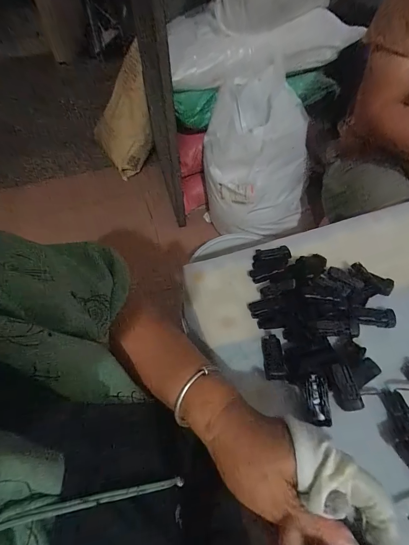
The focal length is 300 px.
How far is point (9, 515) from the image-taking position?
154mm

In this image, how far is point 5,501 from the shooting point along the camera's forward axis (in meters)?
0.16

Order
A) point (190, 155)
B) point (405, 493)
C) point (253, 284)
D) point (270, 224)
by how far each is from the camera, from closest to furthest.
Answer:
point (405, 493), point (253, 284), point (270, 224), point (190, 155)

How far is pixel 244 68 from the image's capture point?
0.92 m

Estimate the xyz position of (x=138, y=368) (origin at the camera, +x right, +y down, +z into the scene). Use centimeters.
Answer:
(-6.5, 9.4, 29.1)

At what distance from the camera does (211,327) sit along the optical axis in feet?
1.20

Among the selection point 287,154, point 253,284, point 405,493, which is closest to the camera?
point 405,493

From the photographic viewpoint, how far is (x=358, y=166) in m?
0.76

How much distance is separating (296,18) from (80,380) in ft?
3.80

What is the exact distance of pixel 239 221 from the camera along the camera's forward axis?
1.04 m

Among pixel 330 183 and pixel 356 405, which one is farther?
pixel 330 183

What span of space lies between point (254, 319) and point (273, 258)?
9.7 centimetres

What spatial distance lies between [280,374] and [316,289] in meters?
0.11

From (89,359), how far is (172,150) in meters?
1.15

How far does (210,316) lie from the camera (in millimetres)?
373

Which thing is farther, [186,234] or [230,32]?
[186,234]

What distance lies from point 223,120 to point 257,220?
1.189ft

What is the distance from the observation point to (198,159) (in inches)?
46.12

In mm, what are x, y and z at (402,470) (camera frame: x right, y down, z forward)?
(183, 183, 275)

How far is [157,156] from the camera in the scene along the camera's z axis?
4.363 ft

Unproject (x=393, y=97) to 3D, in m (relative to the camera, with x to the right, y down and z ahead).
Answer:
(0.394, -0.365, 0.620)

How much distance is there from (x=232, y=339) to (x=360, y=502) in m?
0.19

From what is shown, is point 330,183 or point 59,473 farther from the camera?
point 330,183
